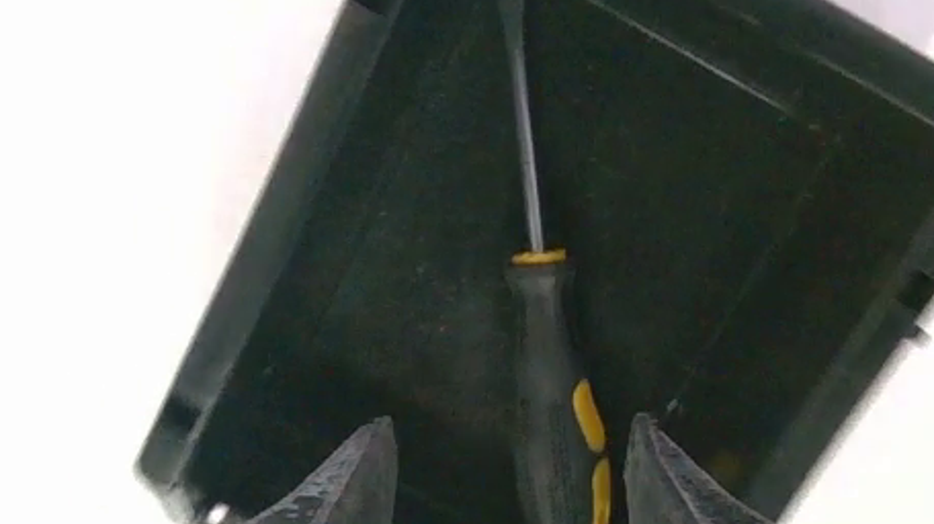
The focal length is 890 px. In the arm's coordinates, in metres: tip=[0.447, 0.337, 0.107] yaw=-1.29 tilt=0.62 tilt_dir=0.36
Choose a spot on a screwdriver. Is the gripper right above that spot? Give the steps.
Screwdriver: at (560, 428)
Where the gripper would land: (529, 323)
Error right in the picture ~ 0.008 m
Error up in the picture ~ -0.027 m
Picture right, in the arm's axes = (cos(yaw), sin(yaw)) = (cos(-1.29), sin(-1.29)) = (0.277, -0.961)
Picture up, in the arm's axes = (-sin(yaw), cos(yaw)) = (0.961, 0.277)
Move = error right * picture right + error up * picture up = 0.008 * (0.277, -0.961) + (-0.027) * (0.961, 0.277) = (-0.024, -0.015) m
Target = tip + move = (0.447, 0.337) + (-0.024, -0.015) = (0.423, 0.322) m
Distance to move = sqrt((-0.024)**2 + (-0.015)**2) = 0.028 m
Lined up (within 0.02 m)? 0.028 >= 0.02, so no
